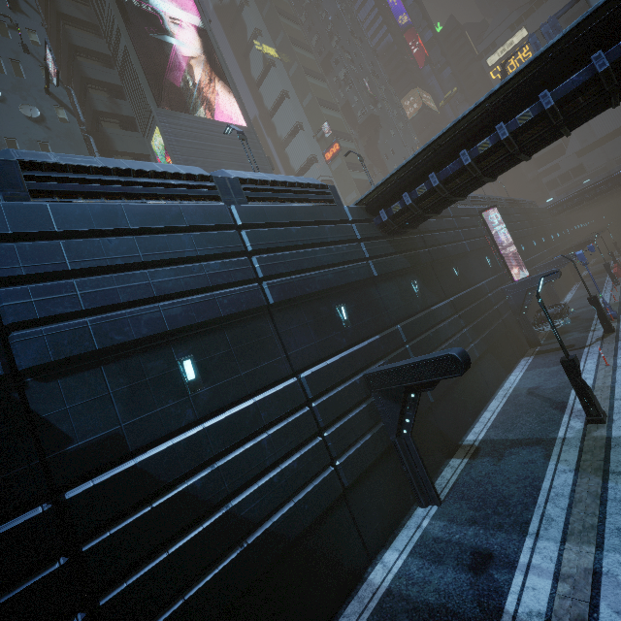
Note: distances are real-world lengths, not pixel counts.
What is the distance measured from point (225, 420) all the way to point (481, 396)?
14.5 meters

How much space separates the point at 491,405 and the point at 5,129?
103ft

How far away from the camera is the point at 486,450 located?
12500 millimetres

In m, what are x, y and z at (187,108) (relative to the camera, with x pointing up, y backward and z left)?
(26.33, -40.41, 15.97)

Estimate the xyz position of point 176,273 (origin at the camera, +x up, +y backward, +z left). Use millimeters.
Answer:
(991, -8234, 3564)

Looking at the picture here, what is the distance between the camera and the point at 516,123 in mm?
10602

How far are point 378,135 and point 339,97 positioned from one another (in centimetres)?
1137

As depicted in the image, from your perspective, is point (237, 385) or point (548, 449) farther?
point (548, 449)

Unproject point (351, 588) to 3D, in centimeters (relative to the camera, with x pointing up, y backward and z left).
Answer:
(-765, -854, -113)

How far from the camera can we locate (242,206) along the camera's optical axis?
1043 cm

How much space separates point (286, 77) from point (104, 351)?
60624 millimetres

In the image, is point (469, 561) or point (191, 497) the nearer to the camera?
point (191, 497)

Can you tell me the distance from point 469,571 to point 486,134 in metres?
13.8

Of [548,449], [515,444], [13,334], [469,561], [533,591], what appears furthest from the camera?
[515,444]

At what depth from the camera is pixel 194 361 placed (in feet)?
25.6

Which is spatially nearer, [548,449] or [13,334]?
[13,334]

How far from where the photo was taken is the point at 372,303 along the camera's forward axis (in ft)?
44.0

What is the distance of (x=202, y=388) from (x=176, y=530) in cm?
294

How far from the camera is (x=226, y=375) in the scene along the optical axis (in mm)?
8375

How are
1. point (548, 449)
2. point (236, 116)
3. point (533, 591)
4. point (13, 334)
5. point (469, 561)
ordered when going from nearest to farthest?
point (13, 334) → point (533, 591) → point (469, 561) → point (548, 449) → point (236, 116)

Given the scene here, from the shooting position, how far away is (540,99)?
9945mm

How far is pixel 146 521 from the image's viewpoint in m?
6.15

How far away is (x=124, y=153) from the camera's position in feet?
78.9
